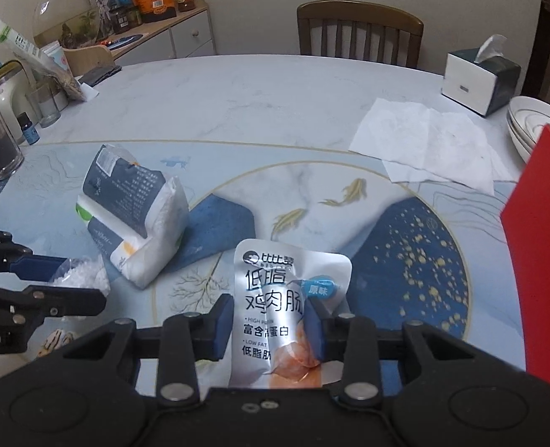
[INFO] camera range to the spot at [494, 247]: 22.9cm.
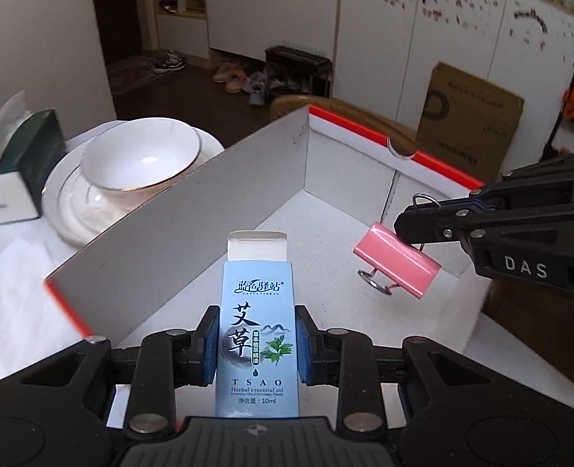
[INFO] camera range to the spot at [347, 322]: 30.5cm.
